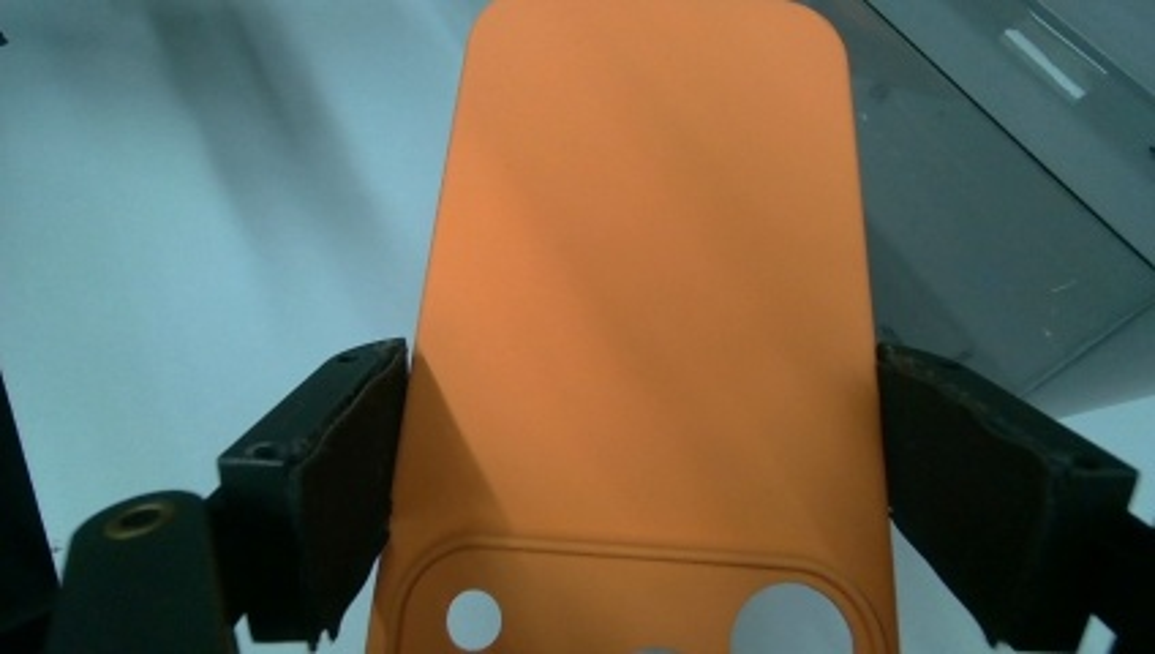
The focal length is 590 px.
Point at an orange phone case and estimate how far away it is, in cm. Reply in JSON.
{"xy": [638, 459], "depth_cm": 8.1}
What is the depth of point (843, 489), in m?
0.080
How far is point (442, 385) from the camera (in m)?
0.084
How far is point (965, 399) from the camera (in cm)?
7.1
